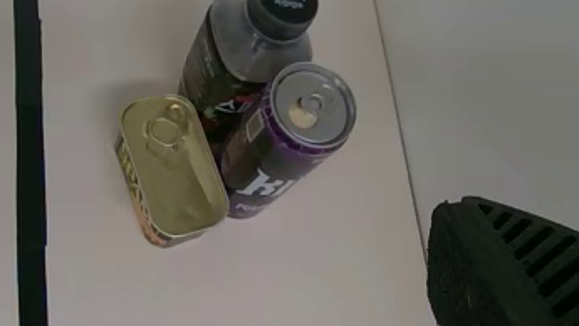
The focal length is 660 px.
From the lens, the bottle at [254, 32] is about 40 cm away.
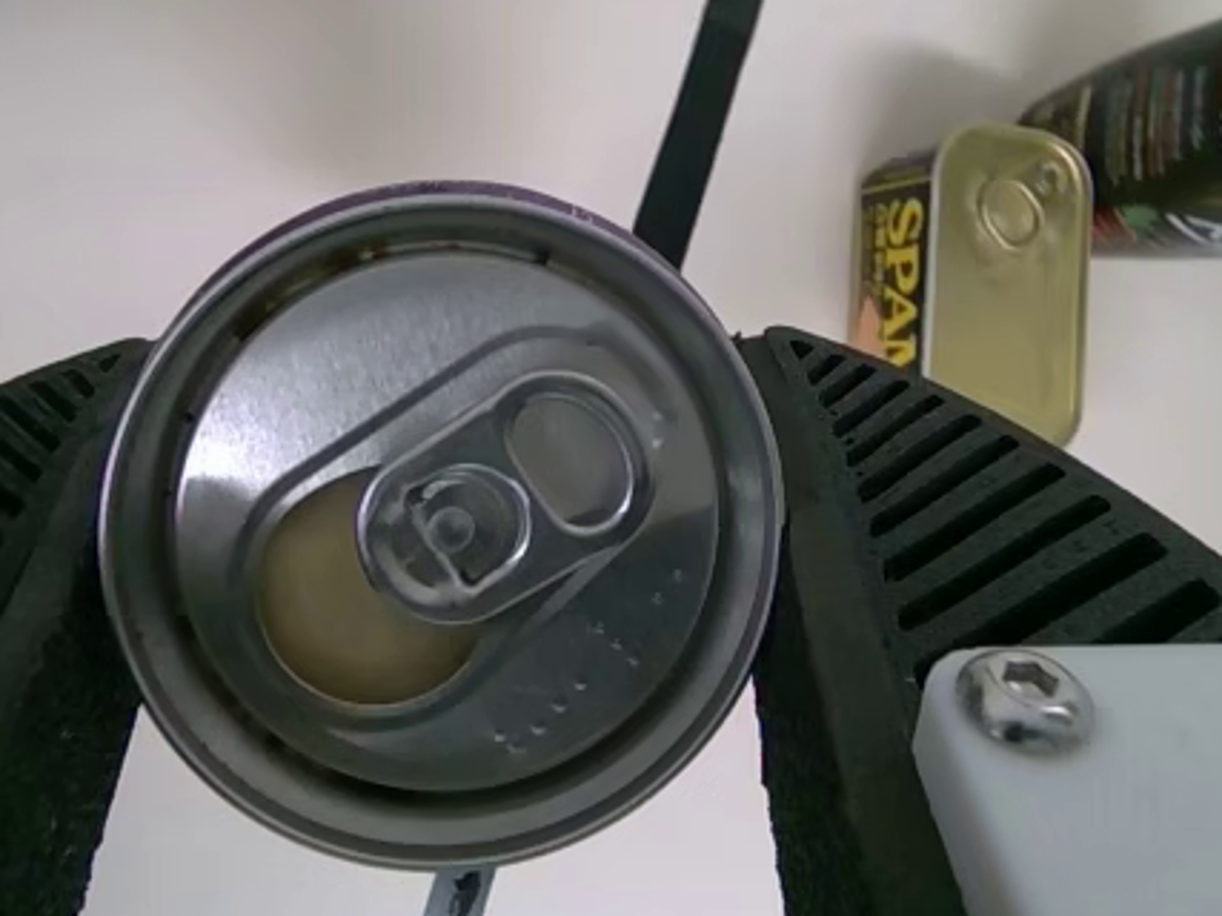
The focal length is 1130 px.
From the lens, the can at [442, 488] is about 9 cm away.
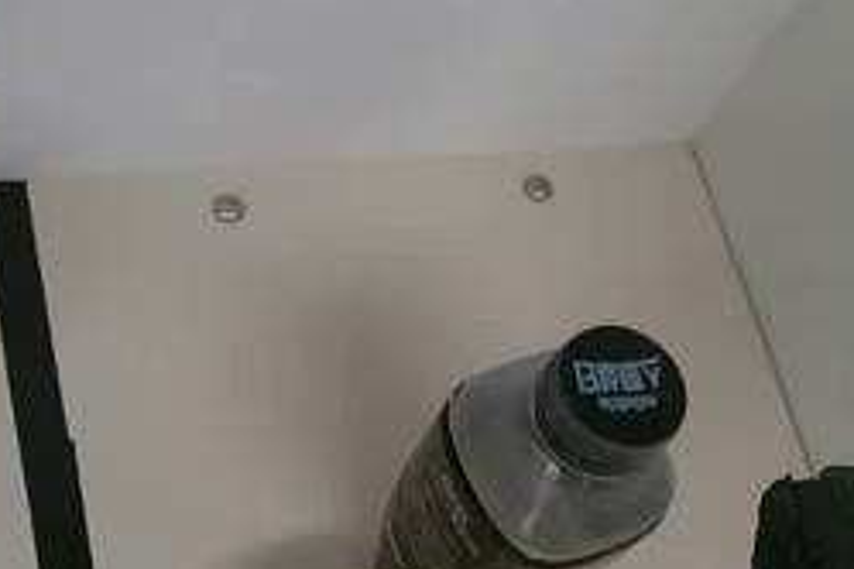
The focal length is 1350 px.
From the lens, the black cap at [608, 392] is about 37 cm away.
